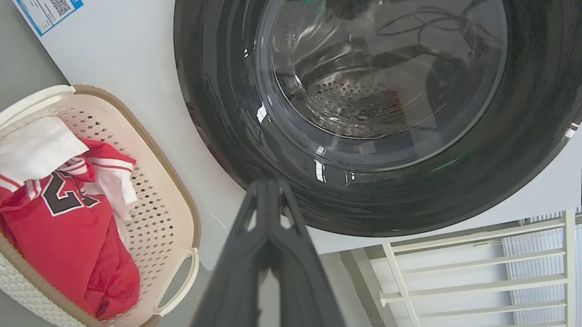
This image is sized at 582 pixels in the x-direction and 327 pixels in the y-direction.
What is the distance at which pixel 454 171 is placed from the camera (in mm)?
392

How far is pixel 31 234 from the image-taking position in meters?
0.324

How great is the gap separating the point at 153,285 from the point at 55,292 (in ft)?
0.504

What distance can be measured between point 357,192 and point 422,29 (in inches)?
8.70

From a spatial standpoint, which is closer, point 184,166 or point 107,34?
point 107,34

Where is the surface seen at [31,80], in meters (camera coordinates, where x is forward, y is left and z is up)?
(0.411, 0.374, 0.117)

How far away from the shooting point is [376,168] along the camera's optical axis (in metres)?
0.428

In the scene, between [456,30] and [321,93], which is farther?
[321,93]

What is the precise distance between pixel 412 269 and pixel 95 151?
1.451 meters

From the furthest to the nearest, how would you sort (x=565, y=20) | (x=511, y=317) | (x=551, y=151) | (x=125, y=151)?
1. (x=511, y=317)
2. (x=125, y=151)
3. (x=551, y=151)
4. (x=565, y=20)

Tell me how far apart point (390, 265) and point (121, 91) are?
4.509 feet

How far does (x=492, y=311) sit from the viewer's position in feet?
4.751

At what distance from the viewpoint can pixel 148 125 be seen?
458 mm

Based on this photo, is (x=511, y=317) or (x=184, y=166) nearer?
(x=184, y=166)

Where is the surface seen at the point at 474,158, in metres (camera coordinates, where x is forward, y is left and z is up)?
(0.379, -0.219, 0.006)

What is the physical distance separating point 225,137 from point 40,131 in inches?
8.51

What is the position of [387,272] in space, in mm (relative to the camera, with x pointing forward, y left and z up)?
(1514, -444, -506)

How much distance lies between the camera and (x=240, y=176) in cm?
43.7

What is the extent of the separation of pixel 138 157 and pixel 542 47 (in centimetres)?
50.1

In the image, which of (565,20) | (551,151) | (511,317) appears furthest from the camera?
(511,317)

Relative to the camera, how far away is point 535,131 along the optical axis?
1.118 feet

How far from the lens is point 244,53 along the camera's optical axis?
368 millimetres

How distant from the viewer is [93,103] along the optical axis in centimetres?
37.8
